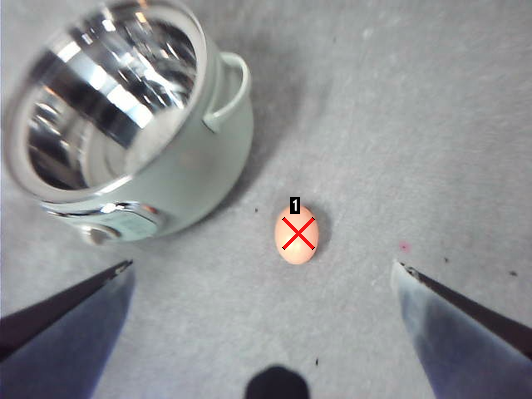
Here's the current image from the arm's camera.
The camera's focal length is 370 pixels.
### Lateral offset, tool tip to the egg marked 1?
right: 24 millimeters

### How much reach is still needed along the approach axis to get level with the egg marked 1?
201 millimeters

